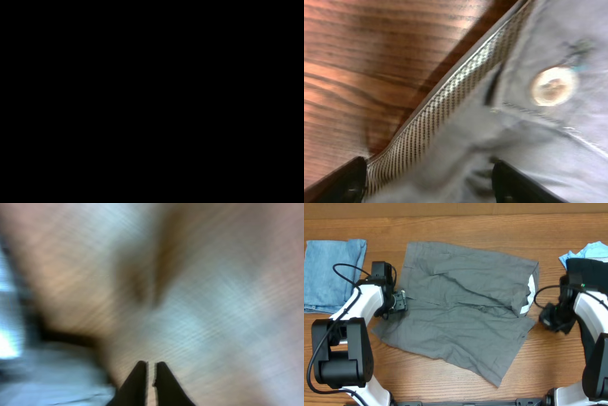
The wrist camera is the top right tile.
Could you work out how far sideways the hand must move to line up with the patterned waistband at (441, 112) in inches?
Right by 0.2 in.
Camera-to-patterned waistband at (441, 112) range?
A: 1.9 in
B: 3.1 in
B
